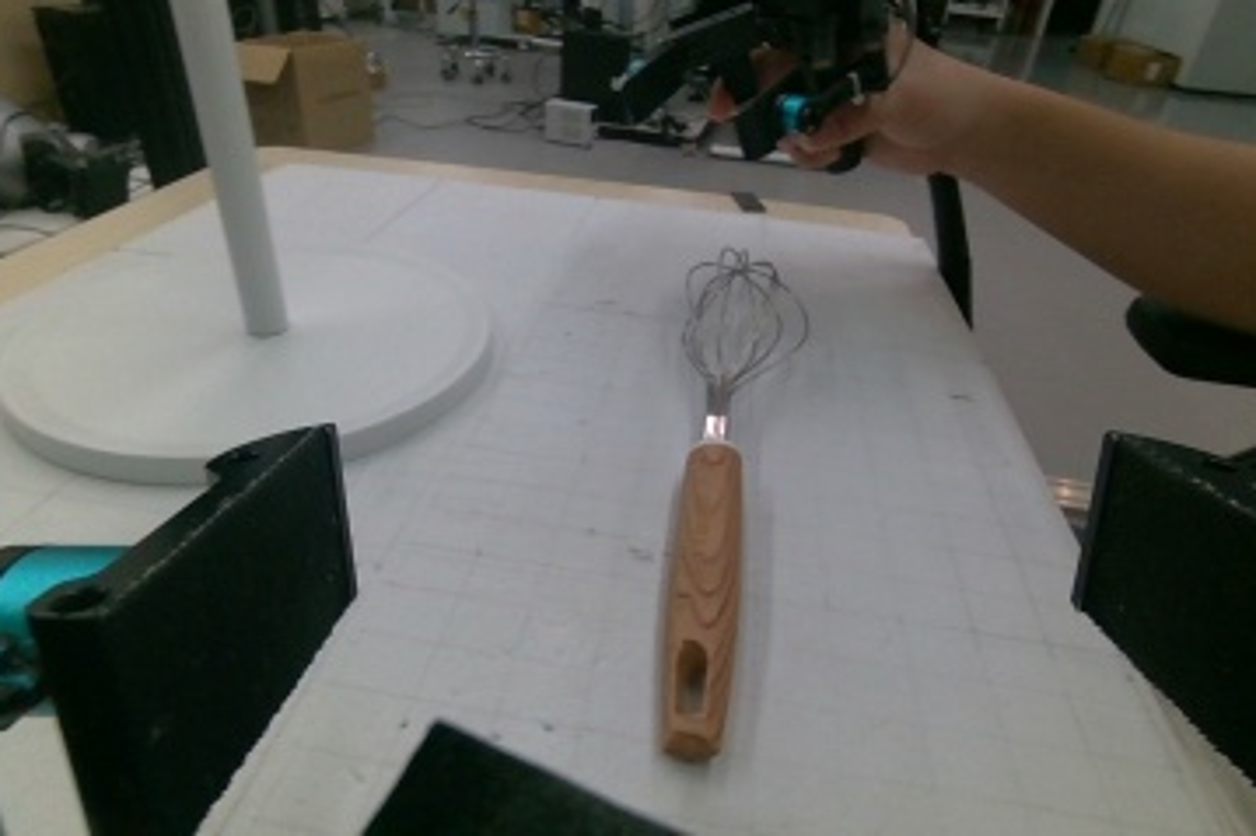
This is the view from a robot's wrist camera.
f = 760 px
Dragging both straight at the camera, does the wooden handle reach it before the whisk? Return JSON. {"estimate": "yes"}
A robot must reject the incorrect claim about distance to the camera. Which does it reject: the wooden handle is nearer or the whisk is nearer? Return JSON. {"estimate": "the whisk is nearer"}
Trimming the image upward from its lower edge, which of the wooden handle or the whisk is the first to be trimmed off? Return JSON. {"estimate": "the wooden handle"}
